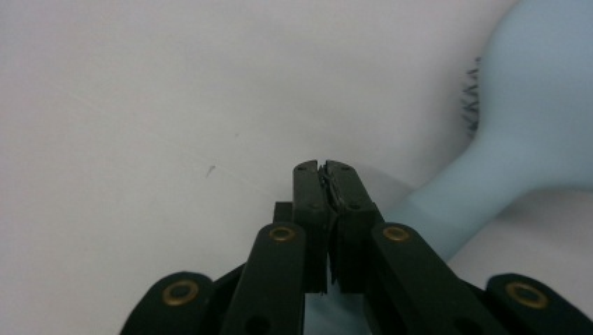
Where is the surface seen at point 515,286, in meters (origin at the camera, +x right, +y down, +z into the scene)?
(0.041, 0.022, 0.056)

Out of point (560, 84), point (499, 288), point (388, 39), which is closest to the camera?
point (499, 288)

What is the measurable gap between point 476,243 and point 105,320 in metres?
0.15

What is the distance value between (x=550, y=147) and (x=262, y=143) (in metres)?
0.10

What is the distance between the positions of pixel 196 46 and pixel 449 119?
0.12 metres

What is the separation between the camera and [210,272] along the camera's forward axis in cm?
12.3

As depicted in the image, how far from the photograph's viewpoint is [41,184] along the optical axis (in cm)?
13.8

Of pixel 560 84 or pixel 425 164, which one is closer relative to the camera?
pixel 560 84

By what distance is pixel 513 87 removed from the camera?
0.09 meters

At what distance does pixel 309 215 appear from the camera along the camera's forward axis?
74 mm

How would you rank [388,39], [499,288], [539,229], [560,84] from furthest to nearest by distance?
[388,39], [539,229], [560,84], [499,288]

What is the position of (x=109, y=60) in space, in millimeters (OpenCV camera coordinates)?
(-91, -52, 147)

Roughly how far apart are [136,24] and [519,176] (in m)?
0.17

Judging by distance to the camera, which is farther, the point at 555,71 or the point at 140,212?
the point at 140,212

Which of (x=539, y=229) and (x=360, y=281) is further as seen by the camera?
(x=539, y=229)

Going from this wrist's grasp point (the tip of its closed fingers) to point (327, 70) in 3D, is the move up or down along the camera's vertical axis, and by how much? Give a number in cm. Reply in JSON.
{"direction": "up", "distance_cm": 4.9}

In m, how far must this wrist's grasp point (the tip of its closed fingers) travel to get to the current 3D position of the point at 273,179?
0.02

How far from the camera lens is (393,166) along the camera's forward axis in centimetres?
12.3

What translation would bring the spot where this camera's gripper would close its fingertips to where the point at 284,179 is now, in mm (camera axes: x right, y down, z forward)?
(-14, -1, 15)

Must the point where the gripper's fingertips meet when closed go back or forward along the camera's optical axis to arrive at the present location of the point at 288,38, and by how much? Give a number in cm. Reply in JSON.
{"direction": "forward", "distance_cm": 2.7}

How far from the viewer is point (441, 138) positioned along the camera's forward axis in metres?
0.12

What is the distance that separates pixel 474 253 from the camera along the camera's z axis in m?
0.11

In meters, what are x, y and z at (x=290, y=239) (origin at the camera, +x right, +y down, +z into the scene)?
(-0.001, 0.016, 0.067)

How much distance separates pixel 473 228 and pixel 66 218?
0.525 feet

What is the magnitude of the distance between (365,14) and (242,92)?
0.07 m

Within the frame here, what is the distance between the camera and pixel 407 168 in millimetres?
123

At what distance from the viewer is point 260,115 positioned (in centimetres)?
13.4
